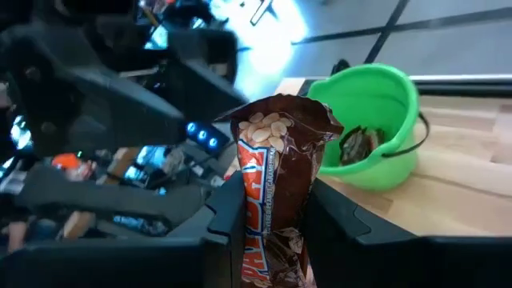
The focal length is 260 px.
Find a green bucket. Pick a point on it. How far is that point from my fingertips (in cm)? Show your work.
Where the fingertips would meet: pixel (279, 186), depth ≈ 10.9 cm
Green bucket: pixel (369, 94), depth ≈ 38.4 cm
Forward = object depth - fingertip depth = 38.4 - 10.9 = 27.5 cm
Right of the fingertips ≈ 15.9 cm
Down from the fingertips ≈ -8.9 cm
Total distance = √(forward² + right² + down²) = √(27.5² + 15.9² + (-8.9)²) = 33.0 cm
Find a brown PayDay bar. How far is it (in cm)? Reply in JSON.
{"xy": [285, 125], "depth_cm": 7.8}
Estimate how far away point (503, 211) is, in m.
0.290
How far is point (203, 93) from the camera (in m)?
0.140
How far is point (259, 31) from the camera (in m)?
3.254
